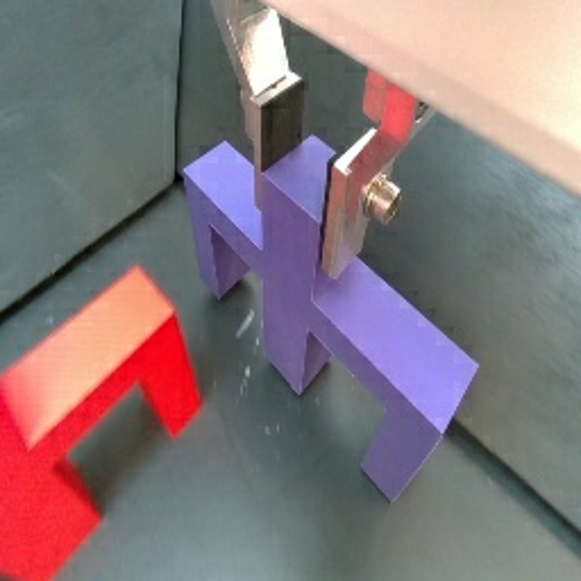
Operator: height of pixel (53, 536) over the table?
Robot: It's 2.1 centimeters up.
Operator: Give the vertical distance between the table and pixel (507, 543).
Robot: It's 0.0 centimeters up.
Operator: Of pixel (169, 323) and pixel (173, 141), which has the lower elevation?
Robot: Pixel (173, 141) is lower.
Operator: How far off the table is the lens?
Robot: It's 18.9 centimeters up.
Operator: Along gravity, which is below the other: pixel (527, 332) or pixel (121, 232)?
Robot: Pixel (121, 232) is lower.
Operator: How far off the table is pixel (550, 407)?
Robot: It's 3.2 centimeters up.
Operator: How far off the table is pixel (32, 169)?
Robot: Its height is 4.6 centimeters.
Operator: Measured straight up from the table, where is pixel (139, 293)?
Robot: Its height is 6.7 centimeters.
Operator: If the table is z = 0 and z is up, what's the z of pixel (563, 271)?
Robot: It's 6.5 centimeters up.
